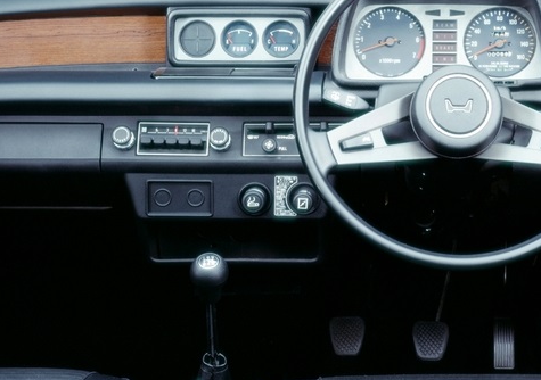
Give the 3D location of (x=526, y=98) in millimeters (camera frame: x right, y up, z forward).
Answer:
(453, 162, 1335)

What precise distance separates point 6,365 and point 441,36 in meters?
1.37

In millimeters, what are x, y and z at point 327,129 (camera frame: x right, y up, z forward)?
(104, 111, 1397)

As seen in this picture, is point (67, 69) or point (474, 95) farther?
point (67, 69)

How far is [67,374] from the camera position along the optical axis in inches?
53.4

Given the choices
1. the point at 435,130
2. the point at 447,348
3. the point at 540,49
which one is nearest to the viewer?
the point at 435,130

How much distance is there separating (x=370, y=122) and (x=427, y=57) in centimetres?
28

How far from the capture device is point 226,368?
143cm

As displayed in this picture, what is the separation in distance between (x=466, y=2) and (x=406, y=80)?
7.4 inches

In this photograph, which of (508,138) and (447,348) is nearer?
(508,138)

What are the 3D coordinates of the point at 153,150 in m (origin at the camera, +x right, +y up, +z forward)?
(-0.22, 0.07, 1.43)

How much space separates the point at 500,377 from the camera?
1282mm

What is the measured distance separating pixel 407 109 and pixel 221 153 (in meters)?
0.40

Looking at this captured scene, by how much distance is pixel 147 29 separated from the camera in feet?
4.91

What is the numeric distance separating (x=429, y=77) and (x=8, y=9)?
84 centimetres

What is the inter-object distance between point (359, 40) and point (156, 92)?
0.37 metres

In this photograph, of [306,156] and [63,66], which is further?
[63,66]

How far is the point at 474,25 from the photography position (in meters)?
1.37

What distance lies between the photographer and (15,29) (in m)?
1.51

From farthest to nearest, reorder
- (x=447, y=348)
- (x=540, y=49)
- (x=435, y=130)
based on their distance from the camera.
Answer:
(x=447, y=348)
(x=540, y=49)
(x=435, y=130)

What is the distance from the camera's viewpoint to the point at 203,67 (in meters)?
1.45

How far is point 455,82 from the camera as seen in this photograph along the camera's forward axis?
1122 millimetres

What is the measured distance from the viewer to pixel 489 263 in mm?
1092
